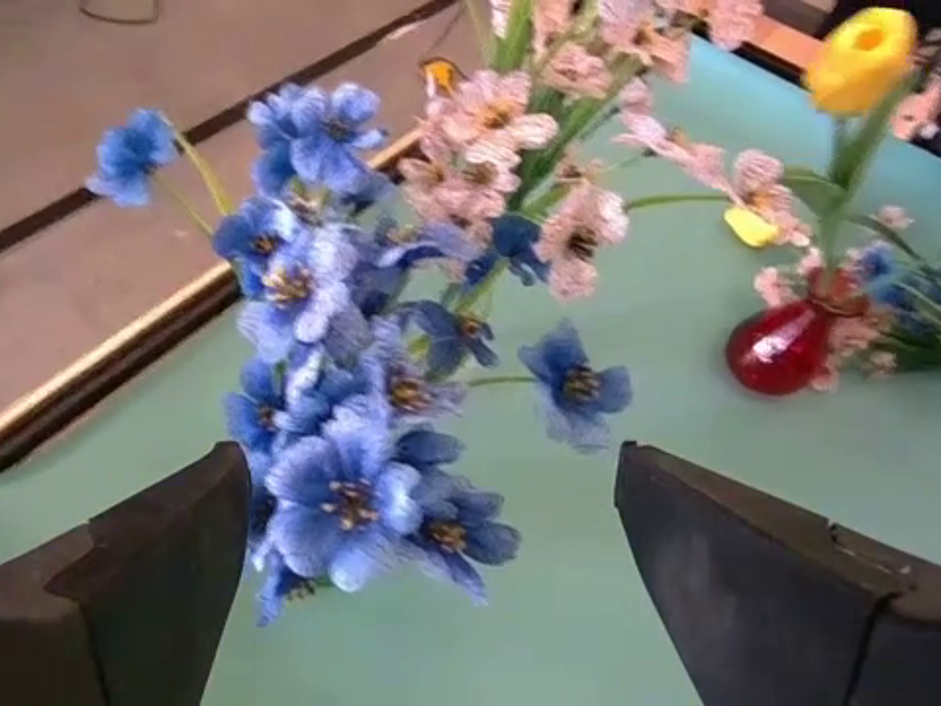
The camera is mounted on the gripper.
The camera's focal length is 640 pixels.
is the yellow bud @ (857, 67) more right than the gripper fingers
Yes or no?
yes
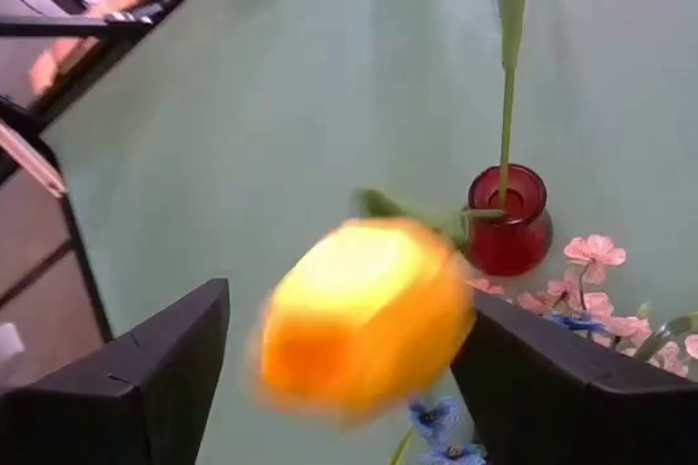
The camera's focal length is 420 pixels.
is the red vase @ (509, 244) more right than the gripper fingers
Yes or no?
yes
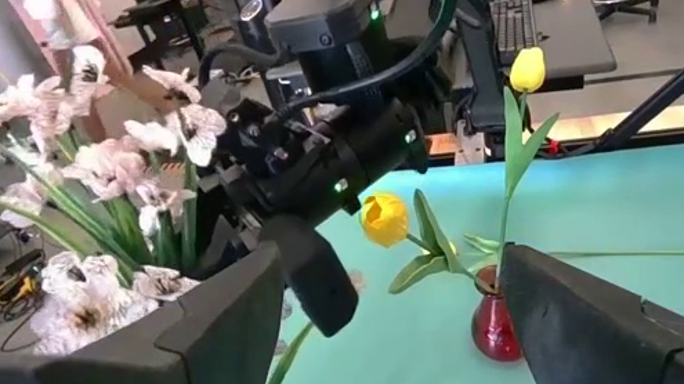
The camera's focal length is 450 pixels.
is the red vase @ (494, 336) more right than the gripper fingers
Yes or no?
yes
